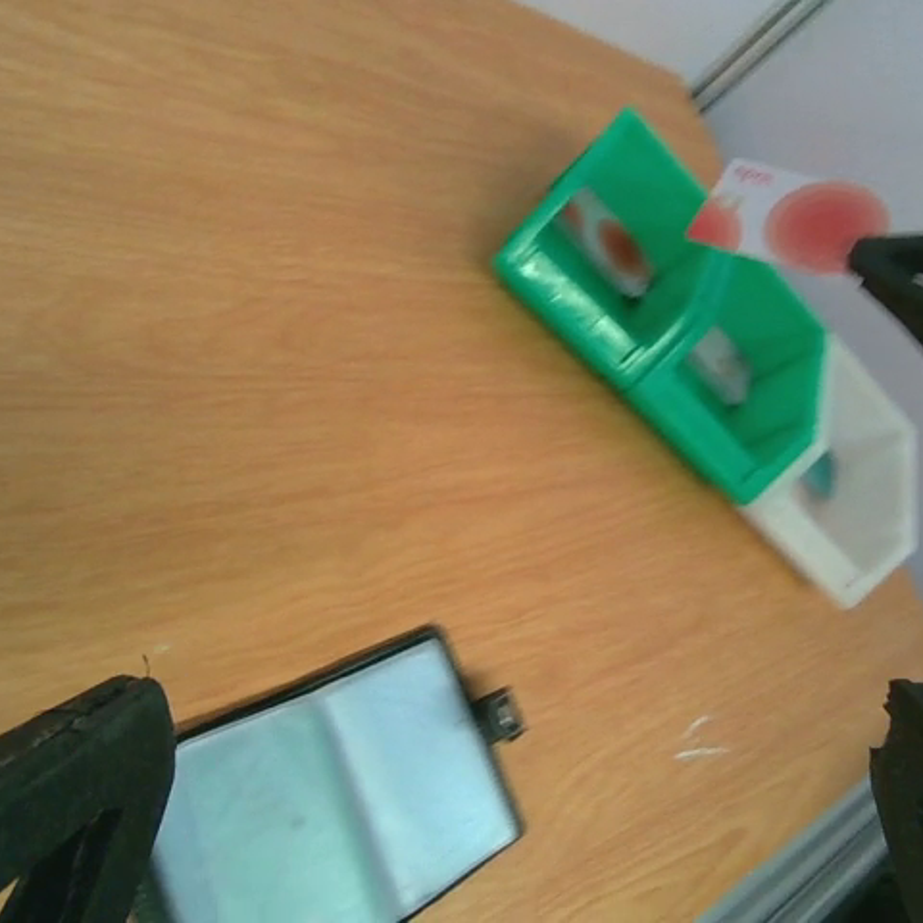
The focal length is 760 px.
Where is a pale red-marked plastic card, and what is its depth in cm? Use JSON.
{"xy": [764, 212], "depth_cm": 35.9}
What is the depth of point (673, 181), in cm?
56.3
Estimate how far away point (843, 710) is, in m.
0.546
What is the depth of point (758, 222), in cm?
35.7
